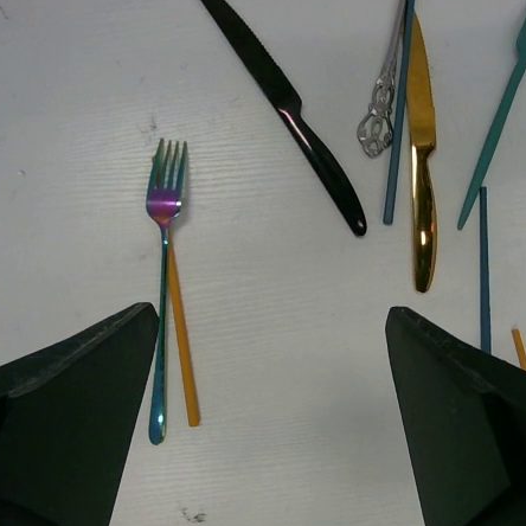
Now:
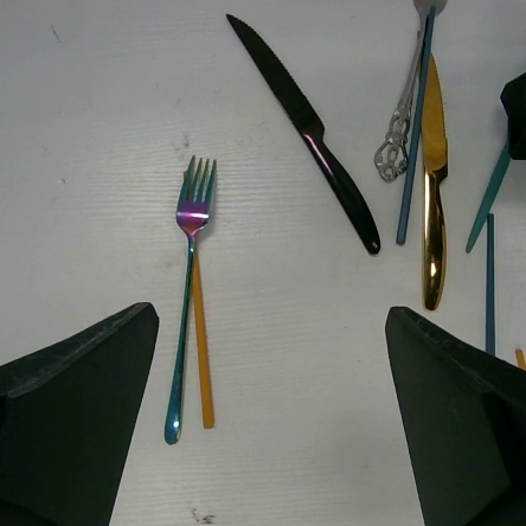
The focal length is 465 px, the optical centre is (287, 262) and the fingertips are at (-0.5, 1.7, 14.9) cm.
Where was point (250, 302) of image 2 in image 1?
[231, 293]
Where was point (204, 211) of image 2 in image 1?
[176, 198]
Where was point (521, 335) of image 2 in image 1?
[518, 314]
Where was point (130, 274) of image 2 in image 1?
[102, 269]
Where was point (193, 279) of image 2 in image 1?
[169, 272]
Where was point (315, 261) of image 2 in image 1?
[298, 246]
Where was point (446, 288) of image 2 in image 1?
[437, 269]
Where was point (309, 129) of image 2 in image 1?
[285, 104]
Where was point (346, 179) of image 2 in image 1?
[328, 156]
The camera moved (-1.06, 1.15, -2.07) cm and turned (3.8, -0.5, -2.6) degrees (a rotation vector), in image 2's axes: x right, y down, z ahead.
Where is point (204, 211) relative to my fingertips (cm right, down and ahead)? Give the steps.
Same point in image 1: (176, 198)
Lens distortion: small
With the camera's turn undone = (176, 198) rotated by (-3.8, 0.5, 2.6) degrees = (183, 224)
Parallax in x = 183 - 204 = -21 px
Pixels from centre = 183 - 287 = -104 px
Depth = (focal length * move right - pixels from centre * move ahead) / parallax = (465 * (-1.06) - (-104) * (-2.07)) / (-21) = (-492.9 - 215.28) / (-21) = -708.18 / (-21) = 33.7 cm
Right of the camera = (x - centre x) * depth / focal length = (204 - 287) * 33.7 / 465 = -6.0 cm
Down from the camera = (y - centre y) * depth / focal length = (211 - 262) * 33.7 / 465 = -3.7 cm
Offset = (right, down, depth) - fingertips = (-6.0, -3.7, 33.7) - (-0.5, 1.7, 14.9) = (-5.5, -5.4, 18.8) cm
Would the fingertips close on that exact spot? no
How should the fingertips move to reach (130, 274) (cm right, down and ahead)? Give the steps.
Same point in image 1: (102, 269)
Lens distortion: small
With the camera's turn undone = (102, 269) rotated by (-3.8, 0.5, 2.6) degrees = (105, 292)
Parallax in x = 105 - 130 = -25 px
Pixels from centre = 105 - 287 = -182 px
Depth = (focal length * move right - pixels from centre * move ahead) / parallax = (465 * (-1.06) - (-182) * (-2.07)) / (-25) = (-492.9 - 376.74) / (-25) = -869.64 / (-25) = 34.8 cm
Right of the camera = (x - centre x) * depth / focal length = (130 - 287) * 34.8 / 465 = -11.7 cm
Down from the camera = (y - centre y) * depth / focal length = (274 - 262) * 34.8 / 465 = 0.9 cm
Offset = (right, down, depth) - fingertips = (-11.7, 0.9, 34.8) - (-0.5, 1.7, 14.9) = (-11.2, -0.8, 19.9) cm
Would the fingertips close on that exact spot? no
